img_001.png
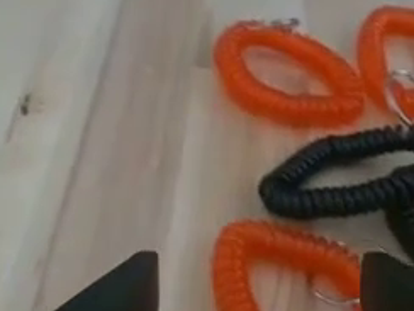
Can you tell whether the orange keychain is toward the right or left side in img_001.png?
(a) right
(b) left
(a)
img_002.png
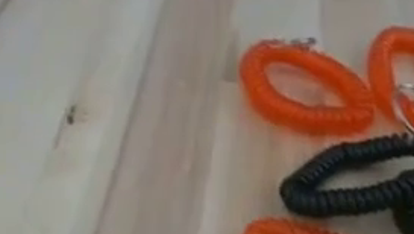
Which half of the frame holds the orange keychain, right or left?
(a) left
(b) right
(b)
